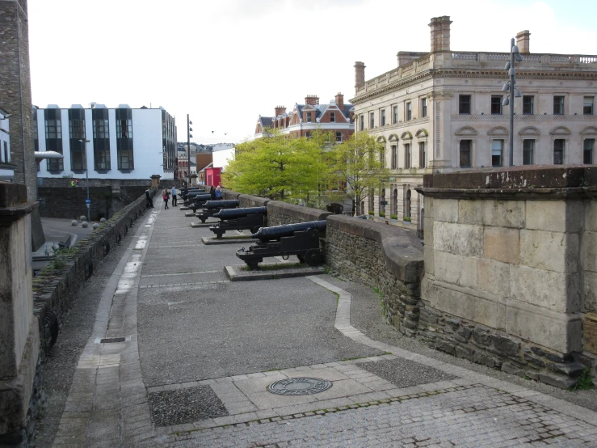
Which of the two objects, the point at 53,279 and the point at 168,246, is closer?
the point at 53,279

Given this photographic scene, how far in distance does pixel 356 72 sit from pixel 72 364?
54.9 meters

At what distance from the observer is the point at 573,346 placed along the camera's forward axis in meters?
5.70

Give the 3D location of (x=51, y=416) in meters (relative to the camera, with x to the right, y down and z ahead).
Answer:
(-2.34, 1.82, 5.48)

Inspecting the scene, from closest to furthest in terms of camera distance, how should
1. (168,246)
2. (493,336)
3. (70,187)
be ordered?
(493,336), (168,246), (70,187)

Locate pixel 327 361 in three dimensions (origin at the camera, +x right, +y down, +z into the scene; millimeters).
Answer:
(362, 1703, 7191)

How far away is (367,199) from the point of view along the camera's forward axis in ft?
185

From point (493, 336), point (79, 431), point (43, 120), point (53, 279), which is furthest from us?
point (43, 120)

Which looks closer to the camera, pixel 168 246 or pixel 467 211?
pixel 467 211

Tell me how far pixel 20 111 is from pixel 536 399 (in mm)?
39365

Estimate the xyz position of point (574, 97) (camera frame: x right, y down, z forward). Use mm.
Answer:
(21672, -9917, 45344)

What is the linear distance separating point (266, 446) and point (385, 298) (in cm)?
516

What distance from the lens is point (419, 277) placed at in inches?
322

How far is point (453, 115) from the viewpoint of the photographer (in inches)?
1724

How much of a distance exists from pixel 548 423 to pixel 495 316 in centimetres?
174

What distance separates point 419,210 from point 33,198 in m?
28.9

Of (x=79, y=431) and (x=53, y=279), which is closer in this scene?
(x=79, y=431)

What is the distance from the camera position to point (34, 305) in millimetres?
7242

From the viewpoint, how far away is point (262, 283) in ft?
42.3

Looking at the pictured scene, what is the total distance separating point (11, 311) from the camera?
14.4ft

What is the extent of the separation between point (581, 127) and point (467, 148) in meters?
9.49

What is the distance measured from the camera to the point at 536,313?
5996 mm

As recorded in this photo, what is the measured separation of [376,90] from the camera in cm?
5288
